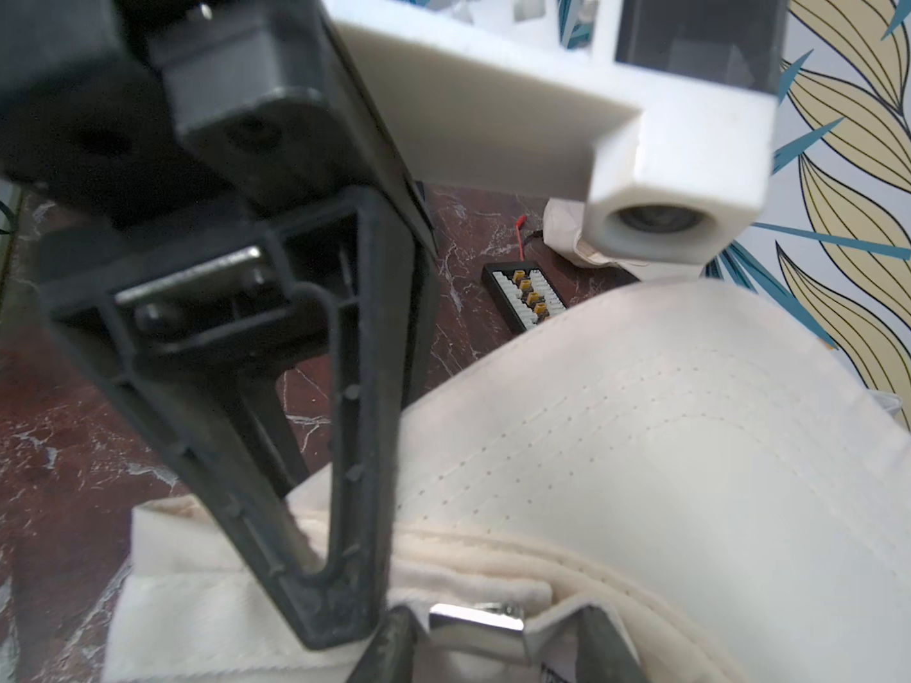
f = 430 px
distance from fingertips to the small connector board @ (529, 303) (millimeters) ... 369
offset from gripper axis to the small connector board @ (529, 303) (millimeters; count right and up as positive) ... [35, -44]
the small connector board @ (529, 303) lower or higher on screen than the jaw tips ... higher
